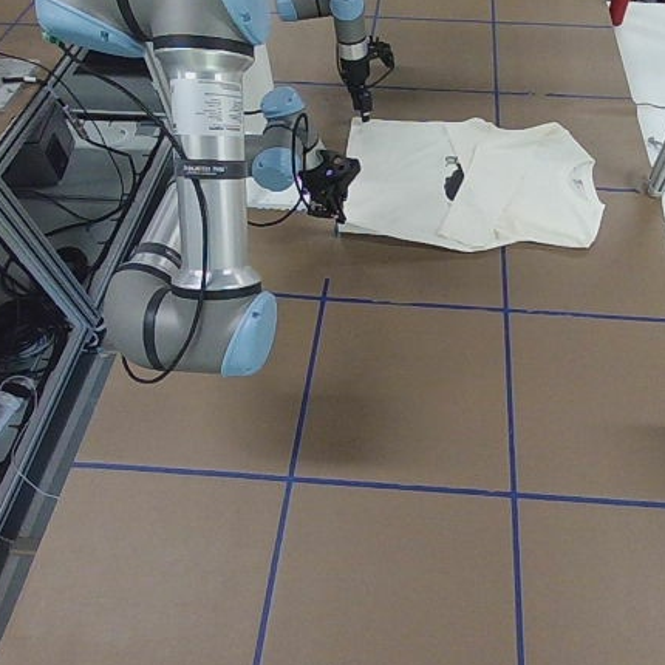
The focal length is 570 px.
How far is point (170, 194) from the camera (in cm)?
91.8
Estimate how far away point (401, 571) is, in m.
0.934
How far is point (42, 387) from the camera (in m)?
1.920
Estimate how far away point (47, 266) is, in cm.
183.0
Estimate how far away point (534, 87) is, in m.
1.714
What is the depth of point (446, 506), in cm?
99.6
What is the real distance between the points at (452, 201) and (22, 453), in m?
1.544
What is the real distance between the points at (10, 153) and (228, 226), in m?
1.328
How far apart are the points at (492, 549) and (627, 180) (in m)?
1.002
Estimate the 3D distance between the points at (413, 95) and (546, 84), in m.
0.404
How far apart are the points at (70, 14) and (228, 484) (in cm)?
74.1
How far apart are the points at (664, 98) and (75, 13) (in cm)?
177.7
